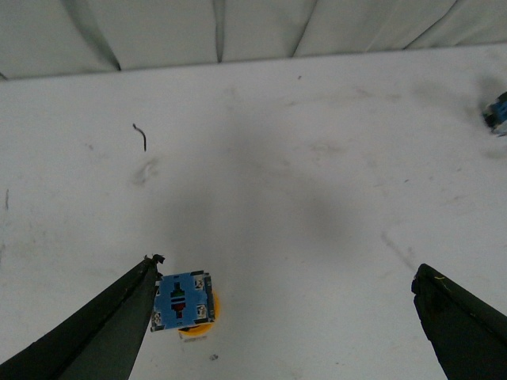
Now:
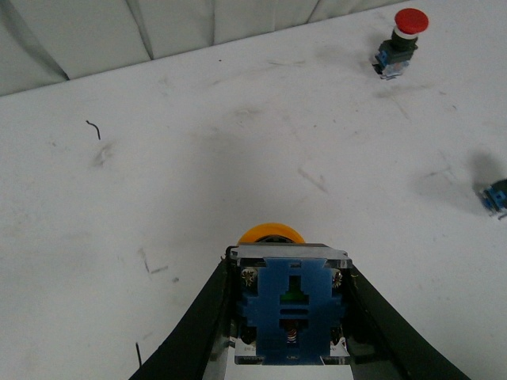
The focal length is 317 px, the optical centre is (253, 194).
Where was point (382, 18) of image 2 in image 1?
[495, 58]
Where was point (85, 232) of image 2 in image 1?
[110, 269]
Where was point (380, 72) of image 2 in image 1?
[492, 125]
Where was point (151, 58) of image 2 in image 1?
[219, 60]
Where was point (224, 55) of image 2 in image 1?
[305, 71]
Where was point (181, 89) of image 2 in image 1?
[249, 104]
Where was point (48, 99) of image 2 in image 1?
[93, 90]
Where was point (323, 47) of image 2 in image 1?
[423, 83]
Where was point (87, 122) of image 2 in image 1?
[134, 126]
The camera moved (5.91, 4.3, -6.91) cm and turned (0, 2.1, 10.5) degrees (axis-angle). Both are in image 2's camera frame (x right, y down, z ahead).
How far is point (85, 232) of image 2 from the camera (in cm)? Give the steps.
Same point in image 1: (110, 269)
Lens distortion: small
Corrected for the turn = (110, 269) rotated by (0, -2.1, -10.5) degrees = (112, 297)
Parallax in y = 297 - 232 = 65 px
Pixels from centre = 297 - 194 = 103 px
Depth = (focal length × move down - pixels from centre × move ahead) / parallax = (317 × 4.3 - 103 × (-6.91)) / 65 = (1363.1 - (-711.73)) / 65 = 2074.83 / 65 = 31.9 cm
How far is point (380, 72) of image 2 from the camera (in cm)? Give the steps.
Same point in image 1: (492, 125)
Lens distortion: small
Corrected for the turn = (492, 125) rotated by (0, -2.1, -10.5) degrees = (458, 86)
Parallax in x = 458 - 380 = 78 px
Pixels from centre = 458 - 253 = 205 px
Depth = (focal length × move right - pixels from centre × move ahead) / parallax = (317 × 5.91 - 205 × (-6.91)) / 78 = (1873.47 - (-1416.55)) / 78 = 3290.02 / 78 = 42.2 cm
